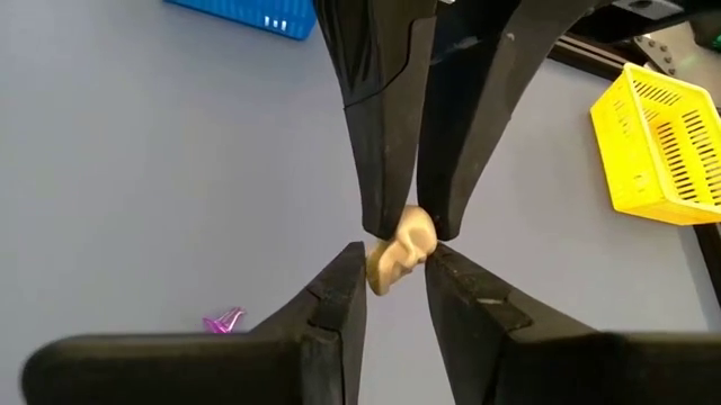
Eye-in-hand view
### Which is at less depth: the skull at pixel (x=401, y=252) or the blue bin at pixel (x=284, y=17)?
the skull

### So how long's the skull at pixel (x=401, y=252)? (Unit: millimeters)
24 millimeters

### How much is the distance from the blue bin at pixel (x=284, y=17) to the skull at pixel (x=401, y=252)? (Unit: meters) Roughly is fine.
0.28 meters

